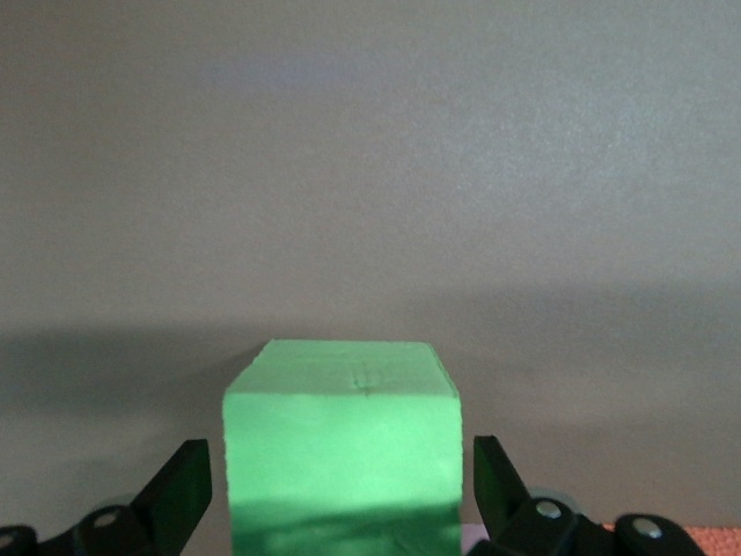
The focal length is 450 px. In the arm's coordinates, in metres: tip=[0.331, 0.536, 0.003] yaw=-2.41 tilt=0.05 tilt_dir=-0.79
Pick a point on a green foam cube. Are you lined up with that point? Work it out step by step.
Green foam cube: pixel (342, 447)
Going straight down, the gripper lands at: (343, 443)
Gap right in the image ≈ 0.004 m
Gap up in the image ≈ 0.024 m
Image right, in the arm's axes = (cos(yaw), sin(yaw)) = (cos(-2.41), sin(-2.41)) = (-0.744, -0.668)
Image up, in the arm's axes = (-sin(yaw), cos(yaw)) = (0.668, -0.744)
Move = gap right × image right + gap up × image up = 0.004 × (-0.744, -0.668) + 0.024 × (0.668, -0.744) = (0.013, -0.021) m
Target = tip + move = (0.331, 0.536) + (0.013, -0.021) = (0.344, 0.515) m
Length of the move = √(0.013² + (-0.021)²) = 0.025 m
Lined up (within 0.02 m)? 0.025 ≥ 0.02, so no
